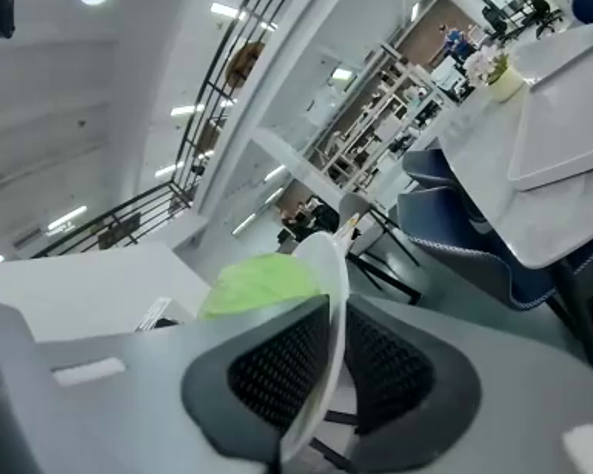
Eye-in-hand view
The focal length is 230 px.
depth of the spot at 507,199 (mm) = 344
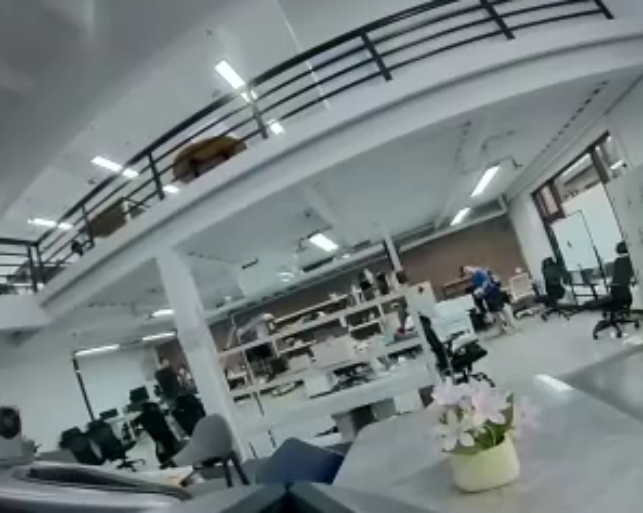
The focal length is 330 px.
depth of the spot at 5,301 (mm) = 3293
